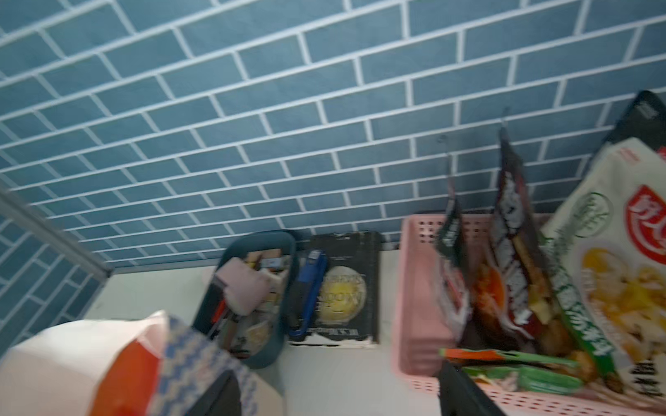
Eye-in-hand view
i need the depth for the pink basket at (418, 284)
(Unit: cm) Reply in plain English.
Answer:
The range from the camera to the pink basket at (418, 284) is 49.3 centimeters.
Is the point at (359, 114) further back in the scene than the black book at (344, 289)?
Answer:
nope
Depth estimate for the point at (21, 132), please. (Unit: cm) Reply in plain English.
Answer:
Along the camera's viewing axis, the point at (21, 132) is 49.7 centimeters out.
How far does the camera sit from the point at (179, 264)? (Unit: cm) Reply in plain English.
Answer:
The depth of the point at (179, 264) is 70.9 centimeters.
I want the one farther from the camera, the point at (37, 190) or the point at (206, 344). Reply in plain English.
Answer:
Of the point at (37, 190) and the point at (206, 344), the one sitting further away is the point at (37, 190).
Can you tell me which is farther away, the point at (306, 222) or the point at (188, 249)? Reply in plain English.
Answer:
Depth comparison of the point at (306, 222) and the point at (188, 249): the farther is the point at (188, 249).
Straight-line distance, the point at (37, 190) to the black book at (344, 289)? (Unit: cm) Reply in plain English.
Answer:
The point at (37, 190) and the black book at (344, 289) sit about 67.8 centimeters from each other.
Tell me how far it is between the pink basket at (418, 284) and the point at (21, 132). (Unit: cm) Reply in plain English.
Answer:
In the real scene, the pink basket at (418, 284) and the point at (21, 132) are separated by 74.5 centimeters, point to point.
